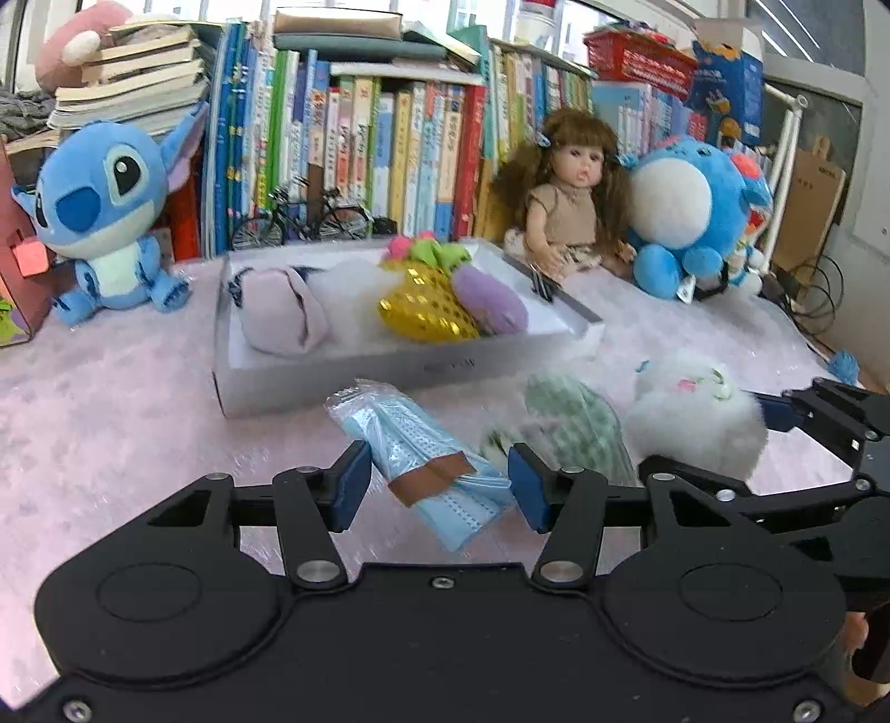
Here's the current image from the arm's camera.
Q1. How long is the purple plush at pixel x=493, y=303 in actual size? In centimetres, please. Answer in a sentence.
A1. End to end, the purple plush at pixel x=493, y=303 spans about 6.9 centimetres.

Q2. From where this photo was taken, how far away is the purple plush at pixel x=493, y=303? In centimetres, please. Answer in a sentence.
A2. The distance from the camera to the purple plush at pixel x=493, y=303 is 30.7 centimetres.

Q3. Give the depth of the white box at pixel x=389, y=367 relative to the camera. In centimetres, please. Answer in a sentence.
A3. The distance between the lens and the white box at pixel x=389, y=367 is 26.0 centimetres.

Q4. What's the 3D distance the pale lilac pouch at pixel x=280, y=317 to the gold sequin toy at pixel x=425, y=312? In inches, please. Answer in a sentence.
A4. The 3D distance between the pale lilac pouch at pixel x=280, y=317 and the gold sequin toy at pixel x=425, y=312 comes to 4.0 inches.

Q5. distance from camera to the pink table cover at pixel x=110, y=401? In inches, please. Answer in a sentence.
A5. The pink table cover at pixel x=110, y=401 is at a depth of 8.7 inches.

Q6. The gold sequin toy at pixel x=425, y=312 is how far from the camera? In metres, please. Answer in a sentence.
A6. In this image, the depth of the gold sequin toy at pixel x=425, y=312 is roughly 0.292 metres.

